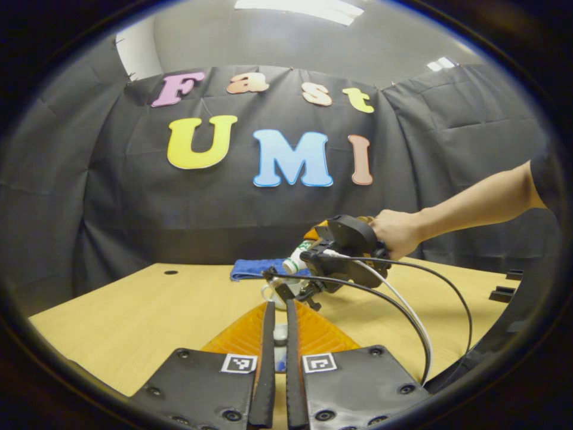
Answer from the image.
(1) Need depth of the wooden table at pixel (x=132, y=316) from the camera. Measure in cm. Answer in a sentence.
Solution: In camera coordinates, the wooden table at pixel (x=132, y=316) has a depth of 28.0 centimeters.
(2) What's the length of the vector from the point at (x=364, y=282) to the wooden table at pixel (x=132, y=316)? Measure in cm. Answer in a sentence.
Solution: As the crow flies, the point at (x=364, y=282) to the wooden table at pixel (x=132, y=316) is 52.4 centimeters.
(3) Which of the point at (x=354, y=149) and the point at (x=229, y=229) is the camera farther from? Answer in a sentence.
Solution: Looking at the point at (x=354, y=149) and the point at (x=229, y=229), the one further back is the point at (x=354, y=149).
